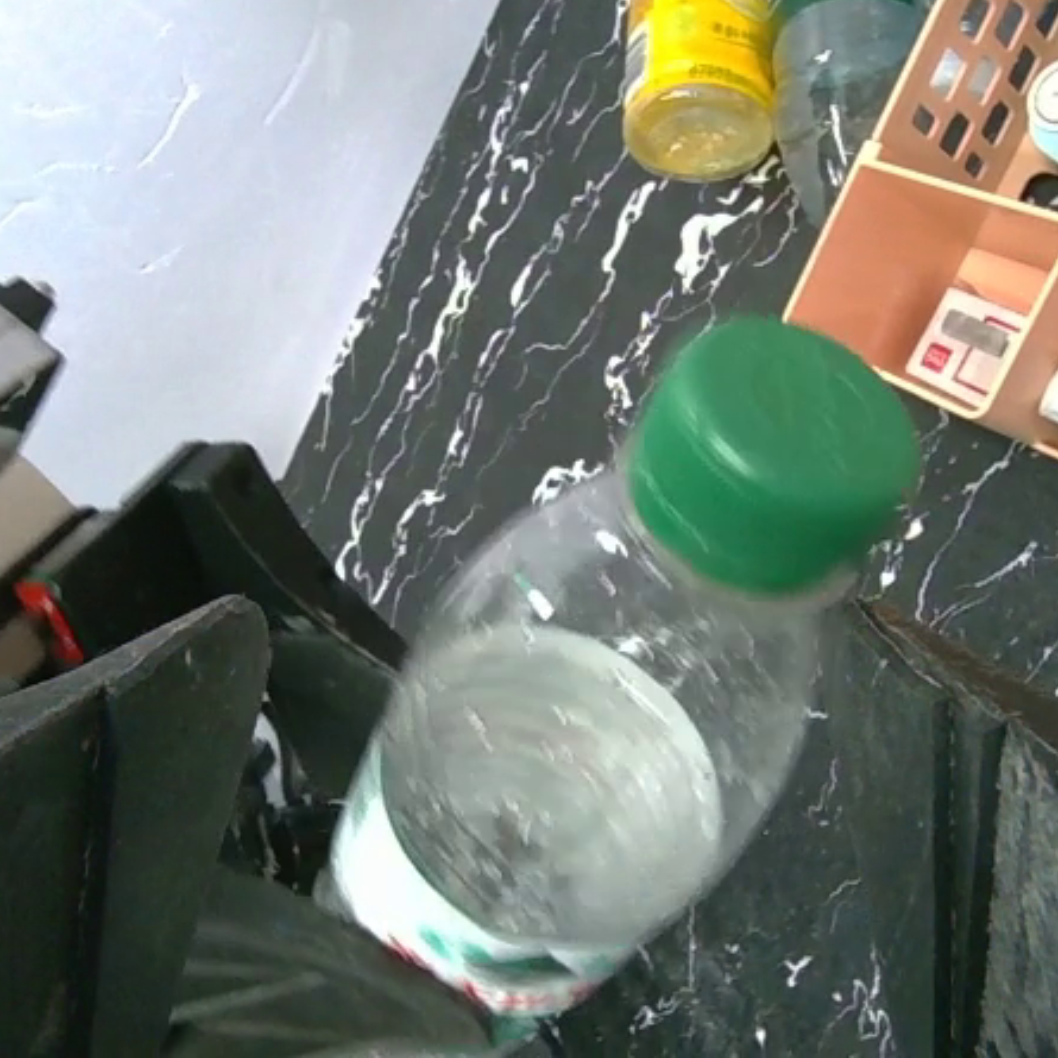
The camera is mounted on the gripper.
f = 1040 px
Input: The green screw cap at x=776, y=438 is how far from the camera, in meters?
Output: approximately 0.108 m
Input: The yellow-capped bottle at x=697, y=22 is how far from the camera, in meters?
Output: approximately 0.444 m
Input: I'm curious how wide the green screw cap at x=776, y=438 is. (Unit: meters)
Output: approximately 0.029 m
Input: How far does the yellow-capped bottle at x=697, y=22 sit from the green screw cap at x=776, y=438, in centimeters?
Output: approximately 39.1 cm
